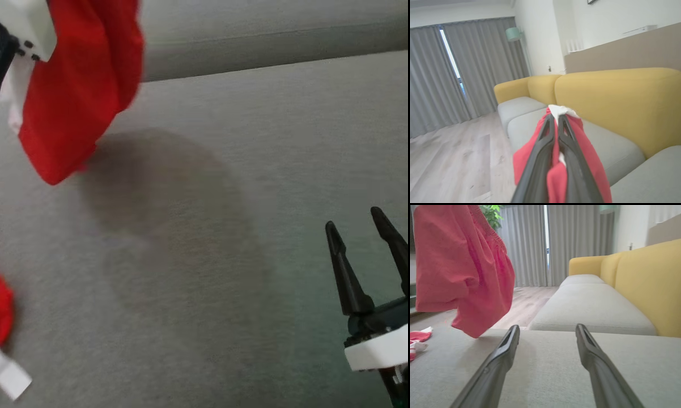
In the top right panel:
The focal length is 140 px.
Q: I want to know how far the wooden floor at (445, 163) is from the camera.
[A] 2.43 m
[B] 5.51 m
[C] 3.66 m
[D] 1.61 m
A: D
Q: How far does the camera sit from the point at (553, 92)?
[A] 0.94 m
[B] 1.69 m
A: B
Q: How far does the camera sit from the point at (649, 53)?
[A] 1.25 m
[B] 0.84 m
[C] 1.86 m
A: B
Q: Camera-to-point at (603, 24) range?
[A] 0.84 m
[B] 1.44 m
A: B
Q: Of the point at (616, 143) and the point at (441, 99), which is a longer way from the camera?
[A] the point at (616, 143)
[B] the point at (441, 99)
A: B
Q: depth from camera for the point at (435, 64)
[A] 1.03 m
[B] 2.96 m
[C] 1.74 m
A: B
Q: Work out how far the point at (540, 101) is from the camera's viewpoint.
[A] 11.61 m
[B] 6.66 m
[C] 3.83 m
[D] 2.20 m
A: D
